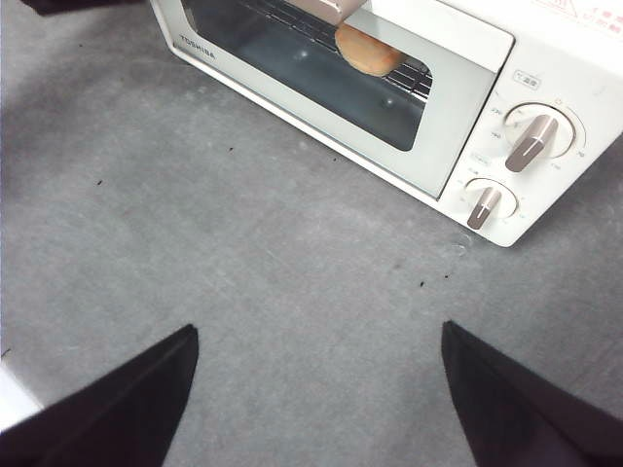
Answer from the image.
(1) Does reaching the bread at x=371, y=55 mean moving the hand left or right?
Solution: right
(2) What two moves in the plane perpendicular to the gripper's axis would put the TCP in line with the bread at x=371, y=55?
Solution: 3.6 cm right / 7.6 cm up
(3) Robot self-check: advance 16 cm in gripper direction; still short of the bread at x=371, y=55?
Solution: yes
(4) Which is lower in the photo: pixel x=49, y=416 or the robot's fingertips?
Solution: pixel x=49, y=416
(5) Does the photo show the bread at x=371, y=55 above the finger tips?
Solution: yes
